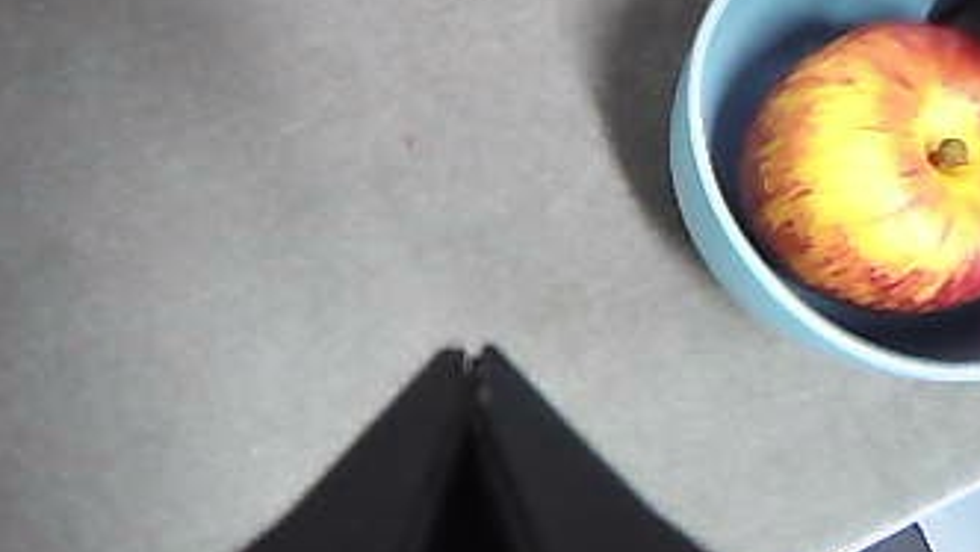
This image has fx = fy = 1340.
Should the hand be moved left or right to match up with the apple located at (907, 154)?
right
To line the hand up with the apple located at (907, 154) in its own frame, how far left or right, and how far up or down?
right: 105 millimeters / down: 48 millimeters
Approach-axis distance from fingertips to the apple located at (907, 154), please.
about 182 millimeters
